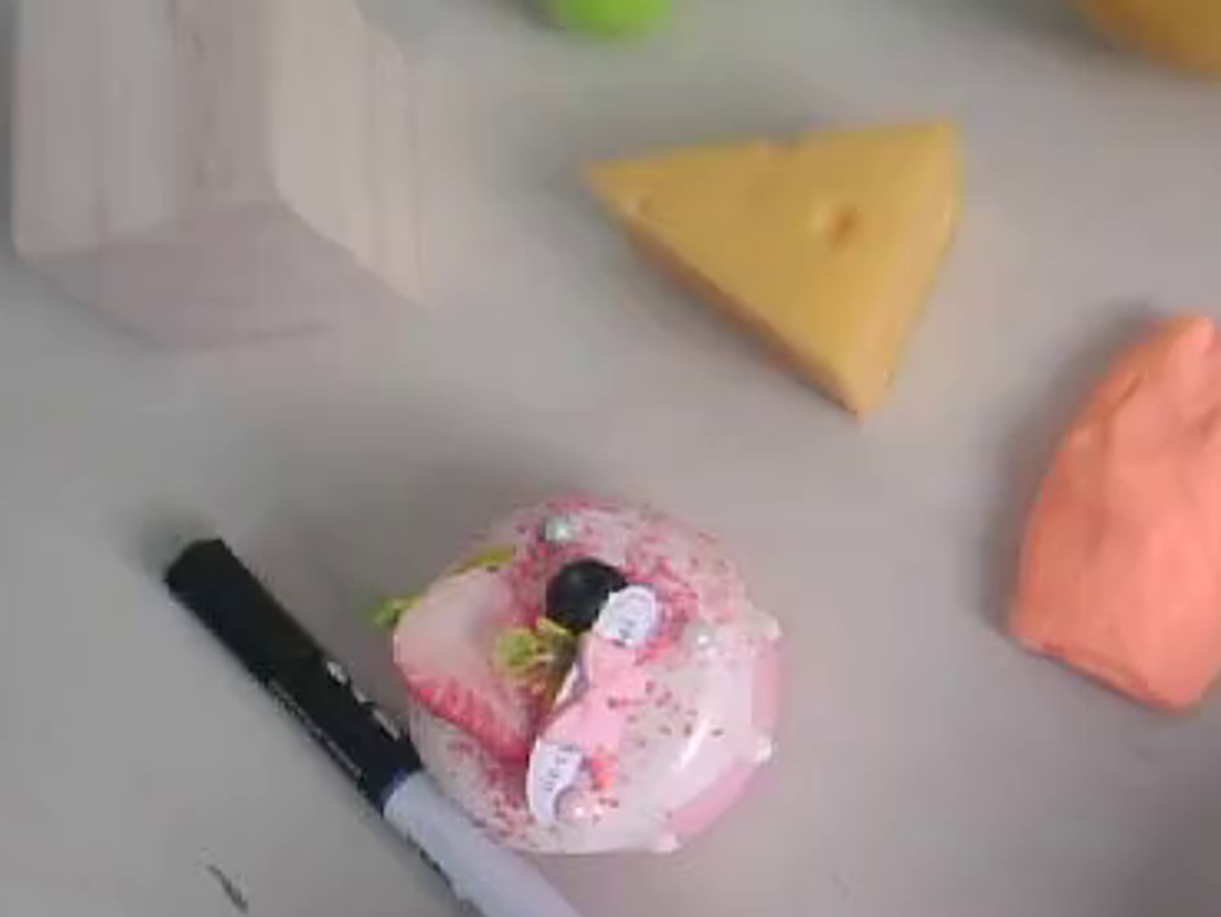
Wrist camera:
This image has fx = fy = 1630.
Tapping the cheese wedge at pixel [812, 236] on its left side as the camera sees it: will that move the cheese wedge away from the pink strawberry cake? yes
If the cheese wedge were spun around to face directly away from the pink strawberry cake, which side of the picture would it be facing, left or right? right
